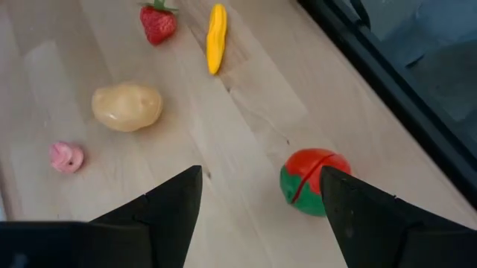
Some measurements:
gripper lateral delta to the tan plastic potato near 127,103 (inches): 4 to the left
the small pink toy fruit near 67,155 left/right from fingers (inches): 7 to the left
sideways alignment to the red strawberry near 158,18 (inches): 3 to the left
wrist-cam vertical offset from the gripper axis to the red strawberry near 158,18 (inches): 3 up
the small pink toy fruit near 67,155 forward separation from the fingertips along the tool axis (inches): 4
